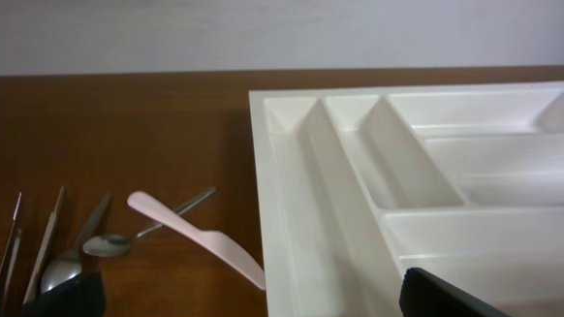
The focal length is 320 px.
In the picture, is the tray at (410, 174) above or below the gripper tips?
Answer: Above.
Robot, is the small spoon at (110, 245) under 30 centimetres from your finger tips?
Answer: Yes.
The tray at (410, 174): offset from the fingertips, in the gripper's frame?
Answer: 167 millimetres right / 75 millimetres down / 233 millimetres forward.
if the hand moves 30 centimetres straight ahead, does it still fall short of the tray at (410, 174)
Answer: No.
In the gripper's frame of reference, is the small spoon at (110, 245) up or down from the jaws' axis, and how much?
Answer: 108 millimetres down.
